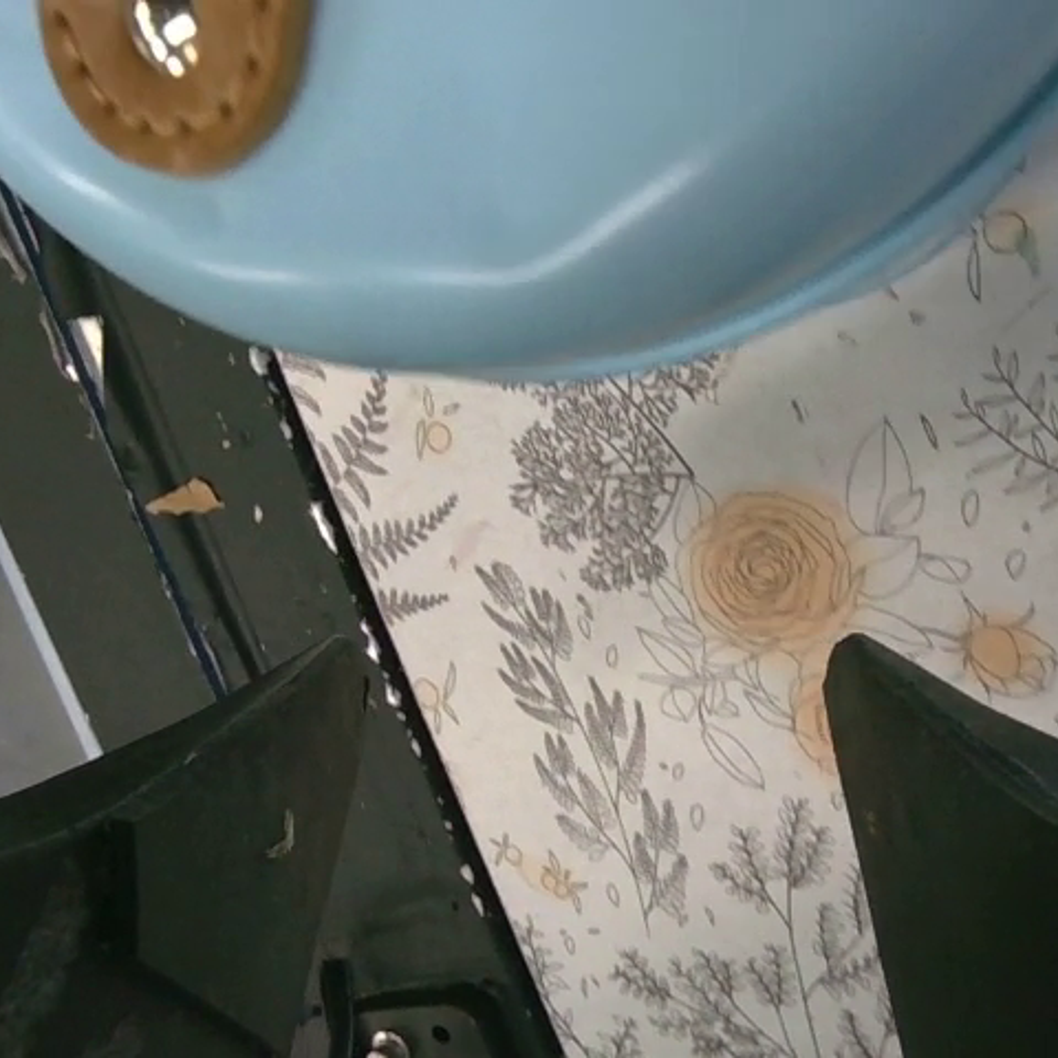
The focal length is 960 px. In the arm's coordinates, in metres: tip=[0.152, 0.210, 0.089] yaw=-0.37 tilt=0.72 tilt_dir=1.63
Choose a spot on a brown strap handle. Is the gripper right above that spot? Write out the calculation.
Brown strap handle: at (184, 122)
Going straight down, the gripper lands at: (722, 538)
Offset right in the image ≈ 0.001 m
Offset up in the image ≈ 0.065 m
Image right, in the arm's axes = (cos(yaw), sin(yaw)) = (cos(-0.37), sin(-0.37)) = (0.932, -0.362)
Image up, in the arm's axes = (-sin(yaw), cos(yaw)) = (0.362, 0.932)
Move = offset right * image right + offset up * image up = 0.001 * (0.932, -0.362) + 0.065 * (0.362, 0.932) = (0.024, 0.060) m
Target = tip + move = (0.152, 0.210) + (0.024, 0.060) = (0.176, 0.270) m
Length of the move = sqrt(0.024^2 + 0.060^2) = 0.065 m
Lined up (within 0.02 m)? 0.065 >= 0.02, so no
